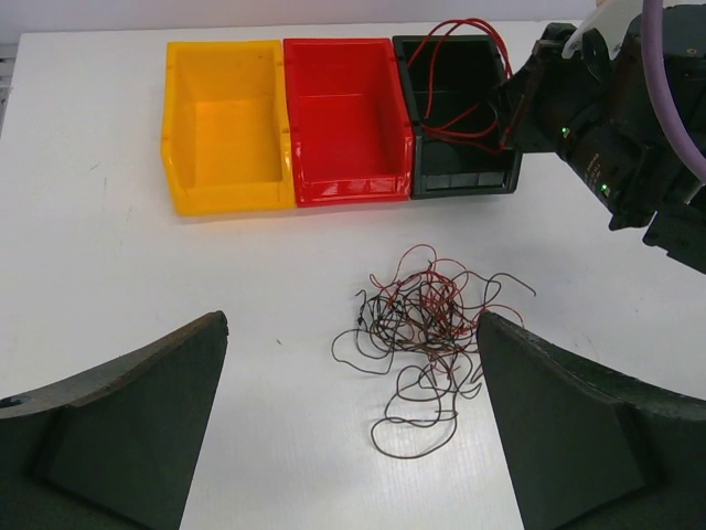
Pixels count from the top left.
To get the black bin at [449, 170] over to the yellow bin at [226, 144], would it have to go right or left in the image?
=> left
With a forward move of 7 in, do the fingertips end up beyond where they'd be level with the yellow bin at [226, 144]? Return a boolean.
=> False
